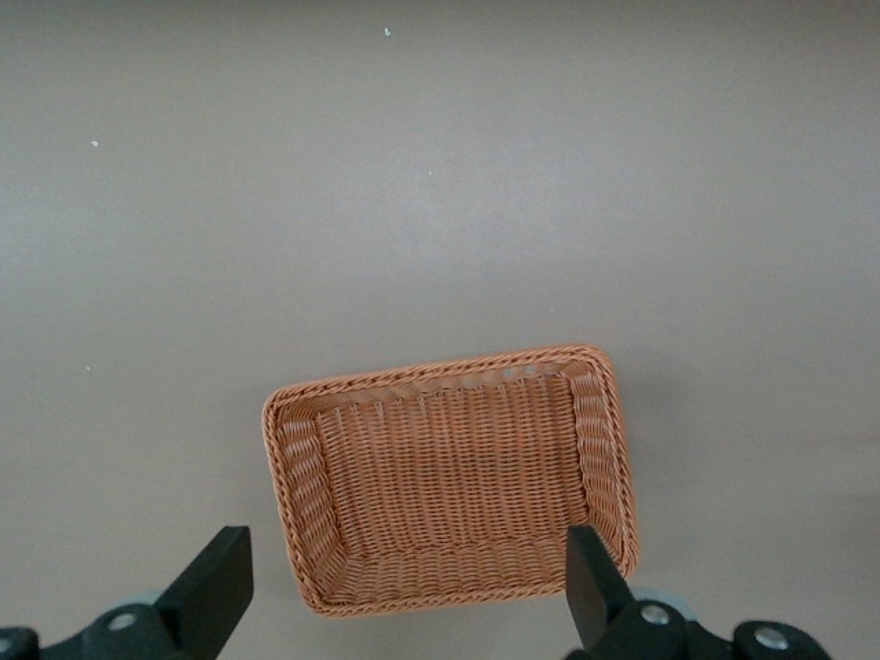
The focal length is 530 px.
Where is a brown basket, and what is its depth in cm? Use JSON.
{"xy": [432, 481], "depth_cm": 57.1}
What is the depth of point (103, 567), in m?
0.613
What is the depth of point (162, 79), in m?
0.551
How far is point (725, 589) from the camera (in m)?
0.572
